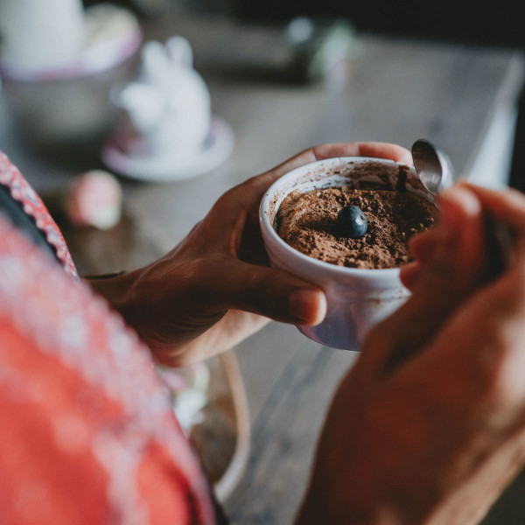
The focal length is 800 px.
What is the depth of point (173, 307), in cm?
45.1
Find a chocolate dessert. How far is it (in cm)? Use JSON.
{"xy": [347, 226], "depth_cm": 41.7}
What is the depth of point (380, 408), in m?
0.33
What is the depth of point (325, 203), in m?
0.45
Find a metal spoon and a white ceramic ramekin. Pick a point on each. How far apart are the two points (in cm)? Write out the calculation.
Metal spoon: at (444, 178), depth ~ 41.1 cm
White ceramic ramekin: at (338, 281), depth ~ 38.3 cm
Difference in the image plane ~ 7.7 cm
Depth difference = 41.1 - 38.3 = 2.8 cm
Straight-line distance = sqrt(difference in the image plane**2 + depth difference**2) = sqrt(7.7**2 + 2.8**2) = 8.2 cm
